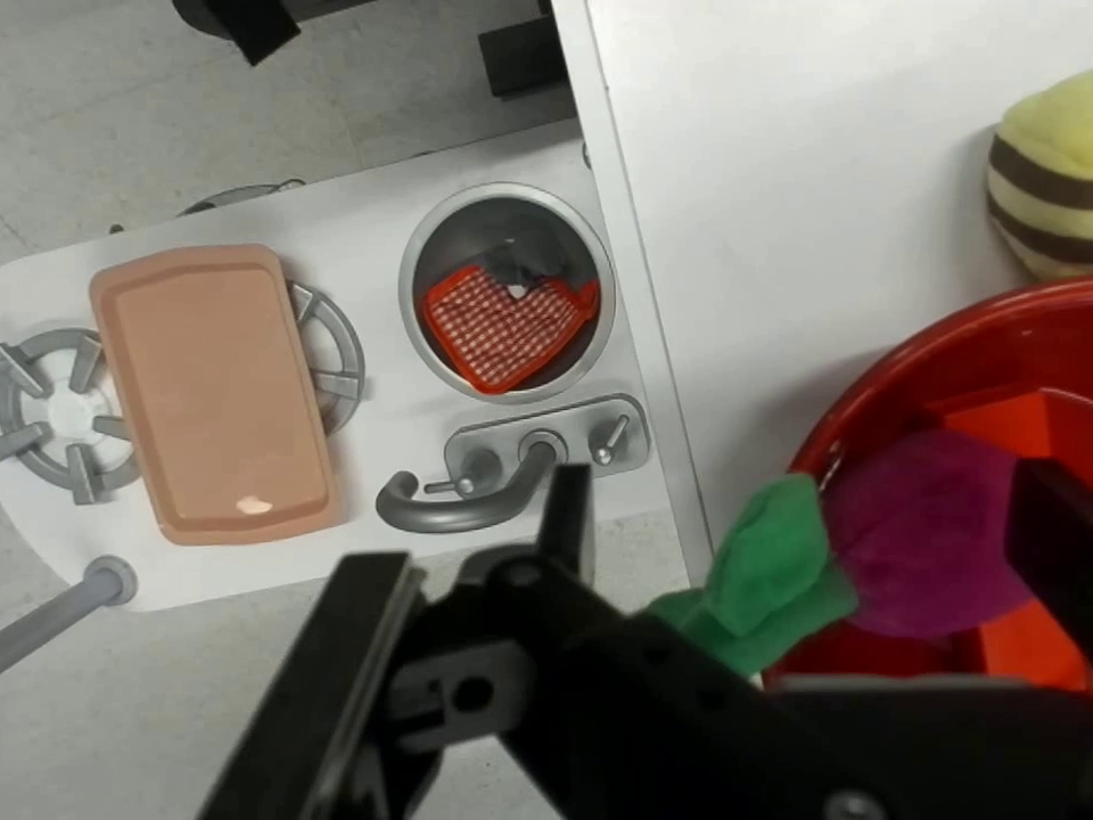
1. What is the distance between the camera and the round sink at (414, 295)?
approx. 24.6 inches
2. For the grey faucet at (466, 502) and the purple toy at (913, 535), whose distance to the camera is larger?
the grey faucet
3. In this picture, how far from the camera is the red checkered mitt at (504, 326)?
approx. 25.0 inches
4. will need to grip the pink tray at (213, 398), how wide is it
approx. 5.9 inches
